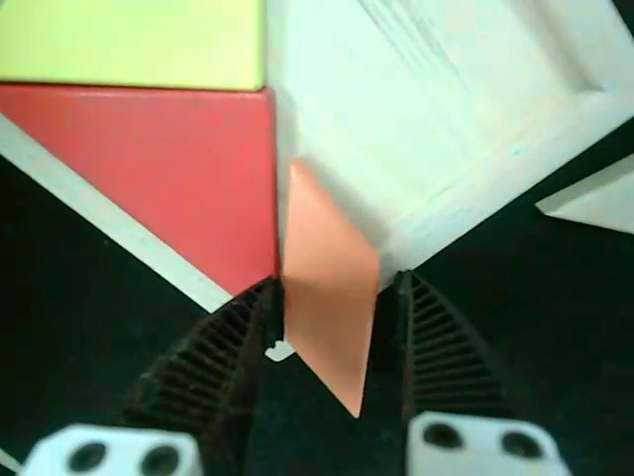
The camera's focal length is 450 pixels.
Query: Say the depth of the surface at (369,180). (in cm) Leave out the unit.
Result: 12.2
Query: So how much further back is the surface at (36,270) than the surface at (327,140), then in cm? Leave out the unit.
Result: 2.5
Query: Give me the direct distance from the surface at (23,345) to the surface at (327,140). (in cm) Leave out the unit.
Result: 13.0
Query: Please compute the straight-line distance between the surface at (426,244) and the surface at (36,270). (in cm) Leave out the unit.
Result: 12.1
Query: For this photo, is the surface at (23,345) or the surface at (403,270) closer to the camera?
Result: surface at (403,270)
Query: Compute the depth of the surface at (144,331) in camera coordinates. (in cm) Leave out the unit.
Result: 15.0
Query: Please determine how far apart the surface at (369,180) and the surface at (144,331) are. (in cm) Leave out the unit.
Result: 9.0
